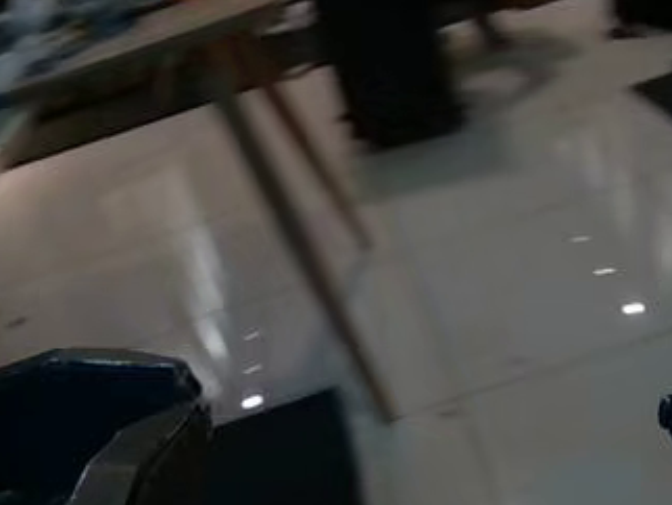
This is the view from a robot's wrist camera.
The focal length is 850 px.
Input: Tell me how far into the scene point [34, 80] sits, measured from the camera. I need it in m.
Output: 1.134 m
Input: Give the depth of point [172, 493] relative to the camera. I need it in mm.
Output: 92 mm
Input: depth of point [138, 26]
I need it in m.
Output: 1.230 m
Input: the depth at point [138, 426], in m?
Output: 0.098 m
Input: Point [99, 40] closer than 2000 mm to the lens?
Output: yes
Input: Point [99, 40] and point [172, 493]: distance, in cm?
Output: 119.7 cm
